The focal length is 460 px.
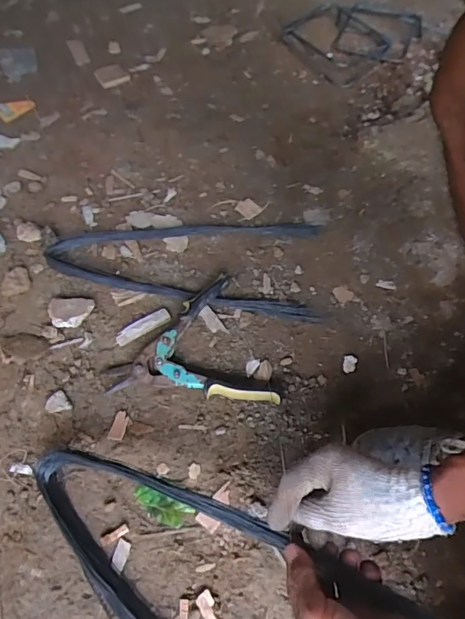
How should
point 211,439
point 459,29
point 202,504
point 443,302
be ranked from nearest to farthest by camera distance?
point 459,29 → point 202,504 → point 211,439 → point 443,302

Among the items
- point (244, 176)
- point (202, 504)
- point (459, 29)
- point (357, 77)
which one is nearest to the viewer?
point (459, 29)

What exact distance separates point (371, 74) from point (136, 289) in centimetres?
82.7

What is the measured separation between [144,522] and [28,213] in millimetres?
596

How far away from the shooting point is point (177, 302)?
0.702 metres

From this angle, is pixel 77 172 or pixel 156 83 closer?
pixel 77 172

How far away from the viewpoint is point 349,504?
388 mm

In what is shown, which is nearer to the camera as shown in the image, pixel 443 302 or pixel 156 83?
pixel 443 302

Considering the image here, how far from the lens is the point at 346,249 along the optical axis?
0.765m

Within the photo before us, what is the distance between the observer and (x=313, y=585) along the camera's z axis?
0.379m

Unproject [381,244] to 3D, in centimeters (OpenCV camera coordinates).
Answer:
(24.4, -10.7, 74.9)

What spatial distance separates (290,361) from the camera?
65.3 cm

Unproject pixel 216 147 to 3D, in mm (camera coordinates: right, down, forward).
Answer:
(-33, -330, 929)

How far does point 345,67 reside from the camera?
114.2cm

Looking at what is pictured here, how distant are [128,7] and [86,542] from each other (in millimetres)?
1584

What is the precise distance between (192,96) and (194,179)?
0.894ft

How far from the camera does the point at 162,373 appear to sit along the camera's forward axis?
2.053 ft

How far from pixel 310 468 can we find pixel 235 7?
146.7 centimetres

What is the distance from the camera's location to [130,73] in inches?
45.25

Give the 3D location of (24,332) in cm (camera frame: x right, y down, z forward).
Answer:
(-31.5, 3.4, 69.0)

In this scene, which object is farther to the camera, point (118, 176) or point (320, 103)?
point (320, 103)

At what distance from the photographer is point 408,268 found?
0.722m

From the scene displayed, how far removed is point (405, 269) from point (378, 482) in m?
0.425
